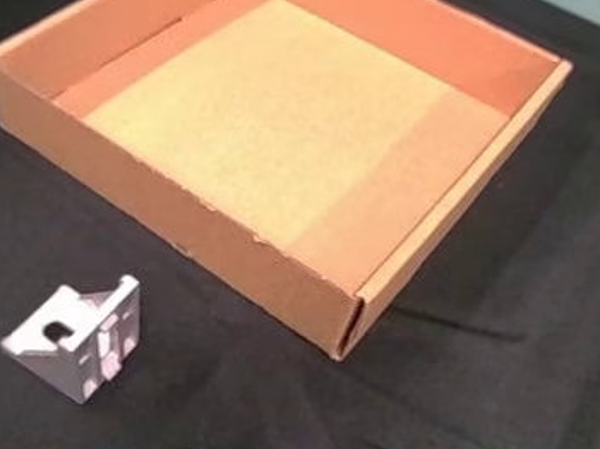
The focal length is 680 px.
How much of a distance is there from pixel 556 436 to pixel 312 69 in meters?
0.23

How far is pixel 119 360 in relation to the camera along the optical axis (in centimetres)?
24.0

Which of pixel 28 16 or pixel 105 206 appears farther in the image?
pixel 28 16

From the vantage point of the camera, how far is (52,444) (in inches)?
8.60

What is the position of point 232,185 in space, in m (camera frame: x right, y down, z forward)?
(-0.032, -0.018, 0.315)

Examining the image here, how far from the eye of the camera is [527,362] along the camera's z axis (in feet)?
0.94

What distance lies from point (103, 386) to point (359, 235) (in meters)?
0.13

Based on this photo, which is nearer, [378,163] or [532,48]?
[378,163]

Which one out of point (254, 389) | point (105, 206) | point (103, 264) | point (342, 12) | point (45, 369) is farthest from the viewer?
point (342, 12)

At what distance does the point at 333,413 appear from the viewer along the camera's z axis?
250 millimetres

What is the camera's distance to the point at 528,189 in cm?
35.9

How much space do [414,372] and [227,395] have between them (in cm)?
7.6

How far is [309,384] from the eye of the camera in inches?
10.10

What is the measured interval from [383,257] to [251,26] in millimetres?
177

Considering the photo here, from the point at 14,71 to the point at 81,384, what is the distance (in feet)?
0.52

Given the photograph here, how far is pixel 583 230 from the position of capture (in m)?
0.35

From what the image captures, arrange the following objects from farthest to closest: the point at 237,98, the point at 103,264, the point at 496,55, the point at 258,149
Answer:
1. the point at 496,55
2. the point at 237,98
3. the point at 258,149
4. the point at 103,264

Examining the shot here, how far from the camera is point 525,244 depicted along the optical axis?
332 millimetres

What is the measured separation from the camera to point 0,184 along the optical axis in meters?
0.29

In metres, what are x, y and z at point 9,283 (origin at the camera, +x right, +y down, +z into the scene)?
(-0.116, 0.023, 0.257)

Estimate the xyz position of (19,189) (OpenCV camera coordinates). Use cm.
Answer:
(-12.6, -1.6, 29.2)

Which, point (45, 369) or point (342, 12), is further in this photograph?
point (342, 12)

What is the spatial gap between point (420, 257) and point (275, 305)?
0.212ft
